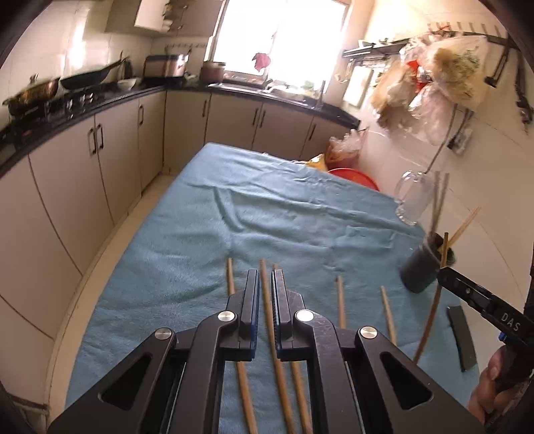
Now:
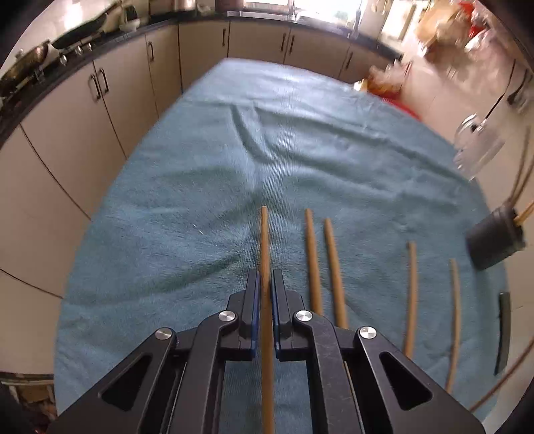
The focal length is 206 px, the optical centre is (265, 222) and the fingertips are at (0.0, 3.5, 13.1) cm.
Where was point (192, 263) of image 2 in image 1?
[194, 287]
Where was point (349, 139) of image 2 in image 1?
[296, 211]
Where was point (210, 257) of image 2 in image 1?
[204, 284]
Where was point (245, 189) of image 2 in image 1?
[224, 247]
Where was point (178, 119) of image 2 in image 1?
[177, 195]
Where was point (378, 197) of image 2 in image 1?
[312, 250]
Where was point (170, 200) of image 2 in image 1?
[177, 251]
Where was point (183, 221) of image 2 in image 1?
[187, 264]
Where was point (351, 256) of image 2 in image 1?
[291, 286]
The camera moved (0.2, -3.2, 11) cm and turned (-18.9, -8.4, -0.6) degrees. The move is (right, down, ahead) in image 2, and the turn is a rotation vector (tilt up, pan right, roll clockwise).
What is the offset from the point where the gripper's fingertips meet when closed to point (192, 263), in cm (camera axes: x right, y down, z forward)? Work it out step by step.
Same point in image 1: (194, 287)
Lens distortion: too large to triangulate
Estimated depth ≈ 13.7 cm
Right of the camera ≈ -5.2 cm
Down from the camera ≈ 2.9 cm
Offset = (right, down, depth) - fingertips = (-5.2, 2.9, 13.7) - (0.0, 3.5, 13.1) = (-5.2, -0.6, 0.6) cm
Between the fingers? no
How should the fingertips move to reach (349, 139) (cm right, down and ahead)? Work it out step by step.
Same point in image 1: (296, 211)
Lens distortion: too large to triangulate
Estimated depth ≈ 24.3 cm
Right of the camera ≈ 11.2 cm
Down from the camera ≈ -11.2 cm
Offset = (right, down, depth) - fingertips = (11.2, -11.2, 24.3) - (0.0, 3.5, 13.1) = (11.2, -14.7, 11.2) cm
Between the fingers? no
